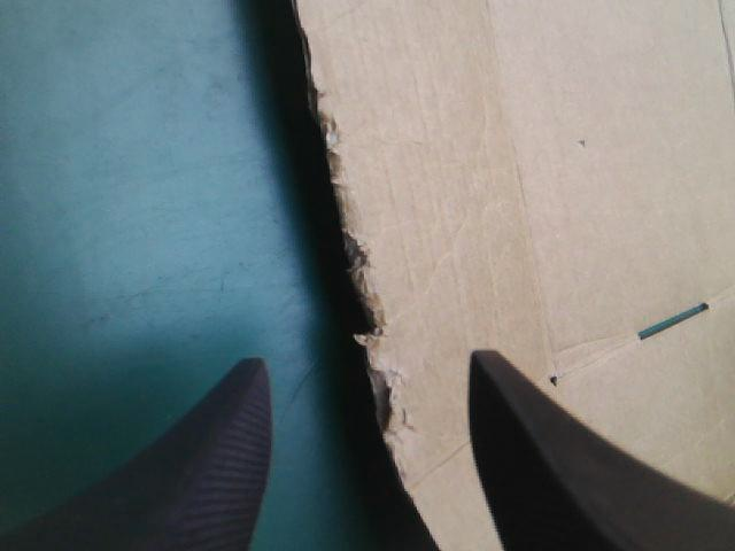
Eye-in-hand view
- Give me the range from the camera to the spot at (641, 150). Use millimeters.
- It's roughly 273 mm from the lens.
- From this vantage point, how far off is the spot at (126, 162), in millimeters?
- Roughly 155 mm from the viewpoint.
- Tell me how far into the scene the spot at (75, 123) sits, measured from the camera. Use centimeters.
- About 15.2 cm from the camera.
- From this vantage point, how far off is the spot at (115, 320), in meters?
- Close to 0.153 m.
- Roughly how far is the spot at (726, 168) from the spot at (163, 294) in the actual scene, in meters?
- Approximately 0.295 m.
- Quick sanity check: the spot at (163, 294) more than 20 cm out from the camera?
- No
